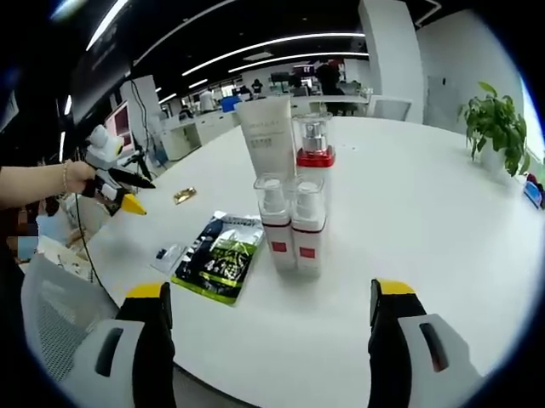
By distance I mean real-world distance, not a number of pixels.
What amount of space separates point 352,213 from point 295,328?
0.649ft

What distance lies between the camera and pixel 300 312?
0.167 m

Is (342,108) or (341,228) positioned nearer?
(341,228)

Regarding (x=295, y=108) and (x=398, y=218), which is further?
(x=295, y=108)

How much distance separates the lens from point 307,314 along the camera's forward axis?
0.164 m

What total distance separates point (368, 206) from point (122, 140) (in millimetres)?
488

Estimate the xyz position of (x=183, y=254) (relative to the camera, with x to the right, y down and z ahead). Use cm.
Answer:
(-14.4, 8.3, 26.7)

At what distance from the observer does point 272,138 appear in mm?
179

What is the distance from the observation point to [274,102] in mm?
158

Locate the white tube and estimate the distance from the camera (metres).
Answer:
(266,136), 0.179 metres

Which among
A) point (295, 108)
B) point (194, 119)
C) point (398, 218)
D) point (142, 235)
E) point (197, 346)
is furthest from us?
point (194, 119)

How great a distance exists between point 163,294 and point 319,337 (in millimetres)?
149

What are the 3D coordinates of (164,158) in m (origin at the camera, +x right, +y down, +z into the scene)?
(-2.312, -1.010, 3.382)

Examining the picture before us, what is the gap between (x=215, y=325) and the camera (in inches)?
6.51

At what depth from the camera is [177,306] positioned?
189mm

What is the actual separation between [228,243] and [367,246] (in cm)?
20.3

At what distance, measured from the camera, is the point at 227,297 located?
19.4 cm

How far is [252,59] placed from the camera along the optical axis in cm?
403.3
